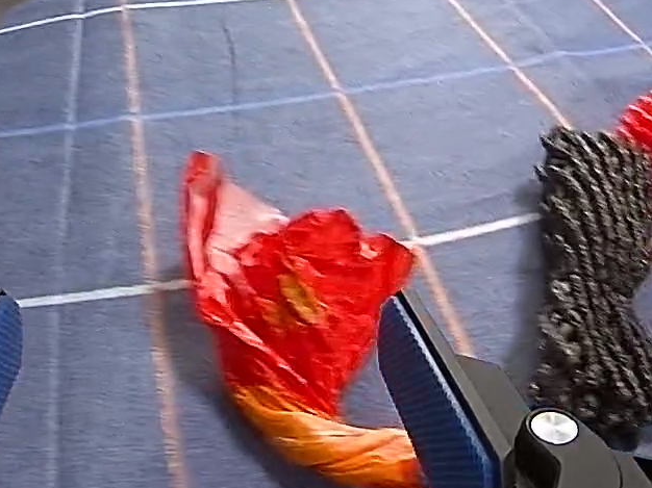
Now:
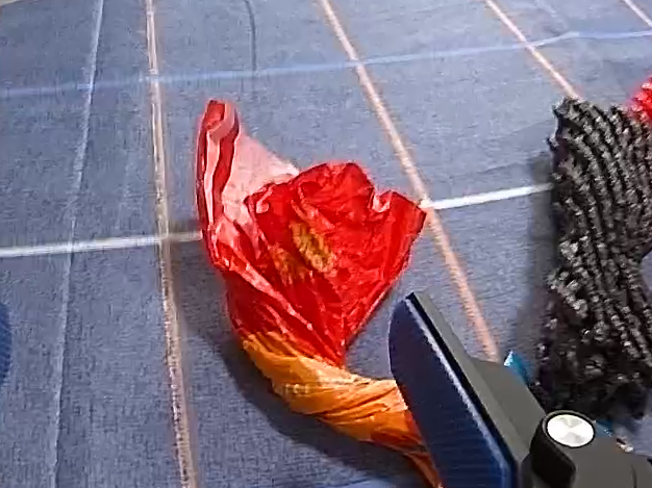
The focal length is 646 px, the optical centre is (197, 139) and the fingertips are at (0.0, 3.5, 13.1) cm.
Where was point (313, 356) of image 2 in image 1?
[306, 409]
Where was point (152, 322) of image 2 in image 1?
[143, 374]
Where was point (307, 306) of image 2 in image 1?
[299, 357]
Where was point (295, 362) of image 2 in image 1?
[288, 416]
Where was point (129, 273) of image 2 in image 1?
[118, 324]
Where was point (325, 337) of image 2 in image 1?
[318, 389]
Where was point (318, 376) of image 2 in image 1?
[312, 429]
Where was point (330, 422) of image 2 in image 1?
[326, 474]
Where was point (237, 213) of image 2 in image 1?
[225, 264]
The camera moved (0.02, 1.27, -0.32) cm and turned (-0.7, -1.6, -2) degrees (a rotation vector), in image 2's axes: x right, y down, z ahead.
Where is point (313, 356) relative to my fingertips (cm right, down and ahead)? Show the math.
Match in image 1: (306, 409)
Lens distortion: too large to triangulate
Depth ≈ 15.6 cm
Right of the camera ≈ 3.0 cm
Down from the camera ≈ 5.5 cm
From the fingertips = (right, down, depth) − fingertips = (3.0, 5.5, 15.6) − (0.0, 3.5, 13.1) = (3.0, 2.0, 2.5) cm
Would closing now pinch that exact spot? no
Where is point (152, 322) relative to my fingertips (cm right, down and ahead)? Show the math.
Match in image 1: (143, 374)
Lens distortion: too large to triangulate
Depth ≈ 18.7 cm
Right of the camera ≈ -1.3 cm
Down from the camera ≈ 5.5 cm
From the fingertips = (right, down, depth) − fingertips = (-1.3, 5.5, 18.7) − (0.0, 3.5, 13.1) = (-1.3, 2.0, 5.6) cm
Would closing now pinch that exact spot? no
